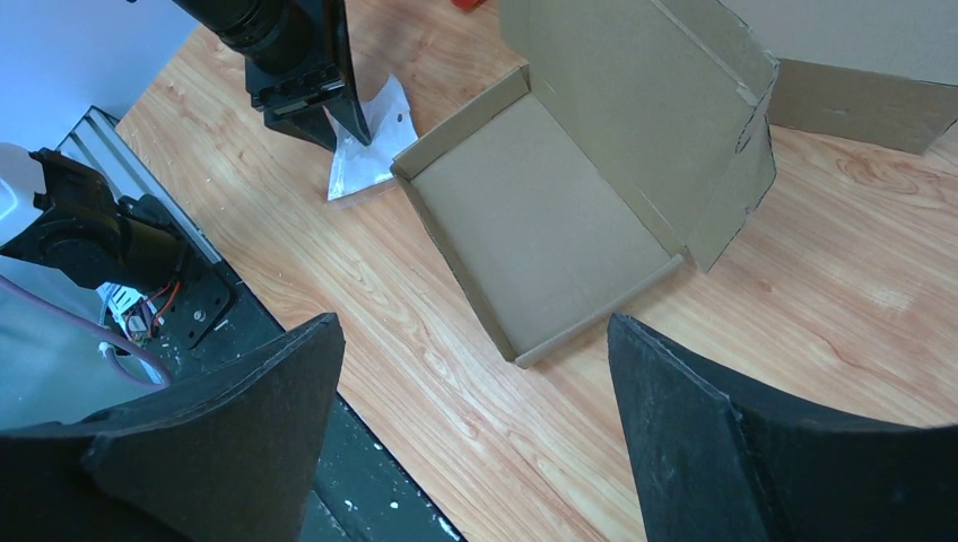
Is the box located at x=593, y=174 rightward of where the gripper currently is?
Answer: Yes
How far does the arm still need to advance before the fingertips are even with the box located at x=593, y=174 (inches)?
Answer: Approx. 8.4 inches
